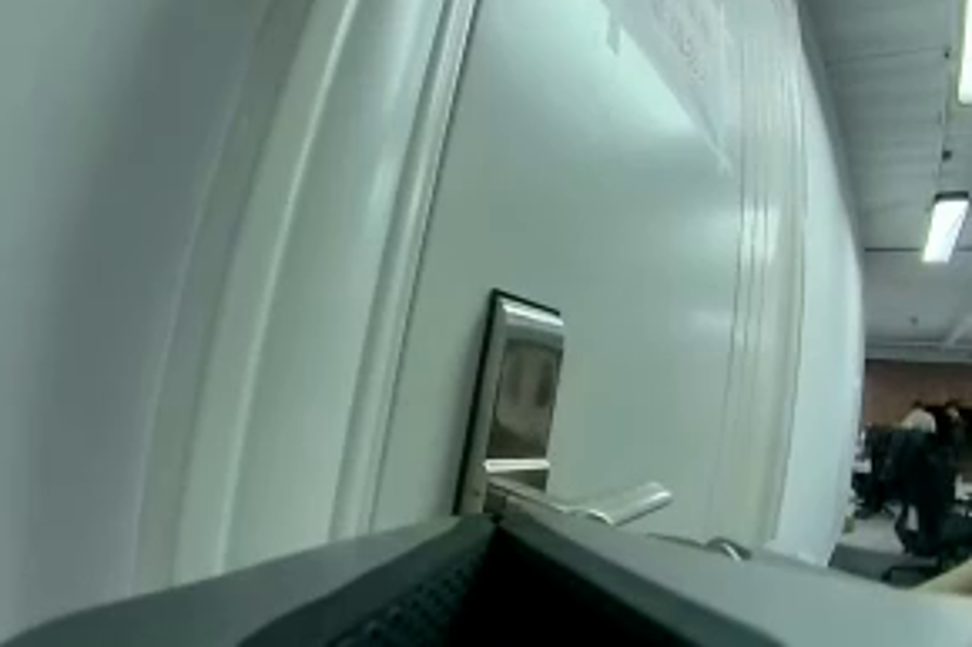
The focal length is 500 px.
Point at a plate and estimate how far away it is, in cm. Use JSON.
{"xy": [527, 397], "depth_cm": 30.9}
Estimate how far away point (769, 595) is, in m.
0.064
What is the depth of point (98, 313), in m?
0.148
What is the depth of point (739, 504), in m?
0.707
